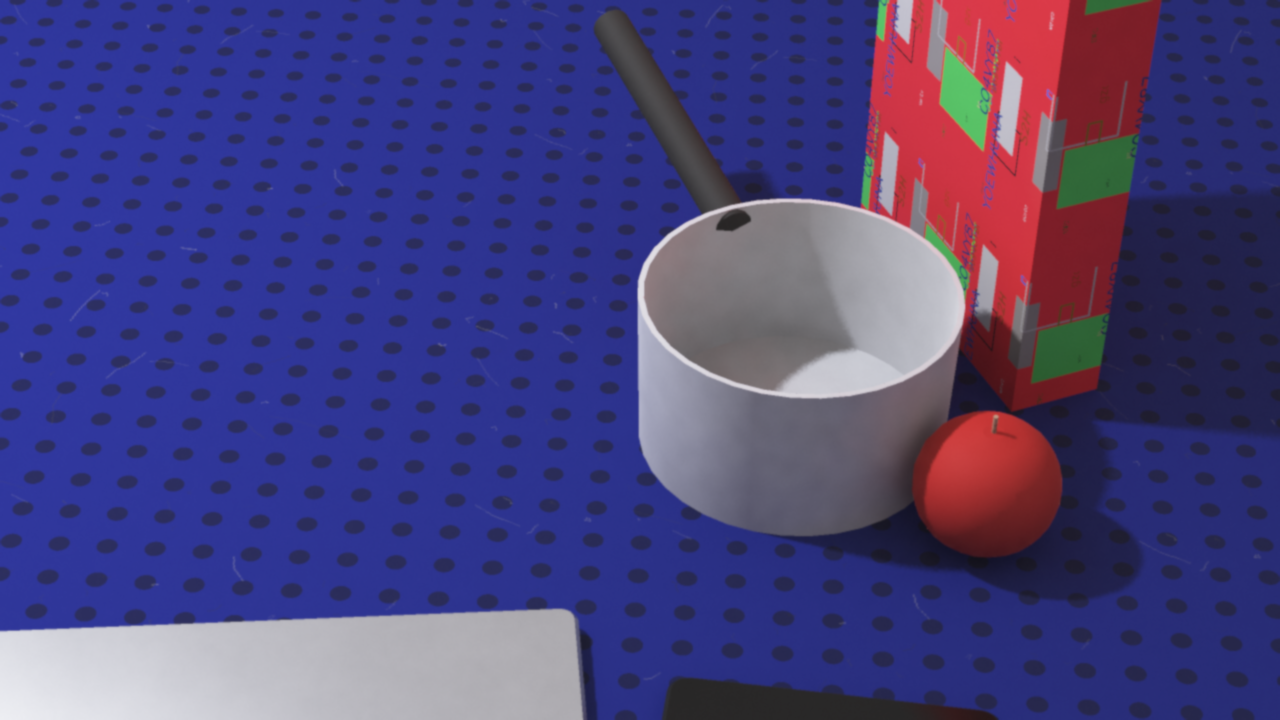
What distance is point (725, 131) from the camera at? About 1.66 metres
Give an estimate of the distance between point (649, 138) and the pot located at (784, 333). About 0.22 metres
Now determine: point (951, 297) or point (857, 195), which is farther from the camera? Point (857, 195)
I'm wondering how far point (857, 195) is from point (762, 460). About 0.32 metres
what is distance between point (951, 297) and point (1269, 389) About 0.21 metres
Compute the depth of the pot located at (784, 333) in camera coordinates. About 1.49 metres
depth of point (762, 460) About 1.34 metres
Where along the depth axis is point (1093, 360), counting from the camera? About 1.45 metres
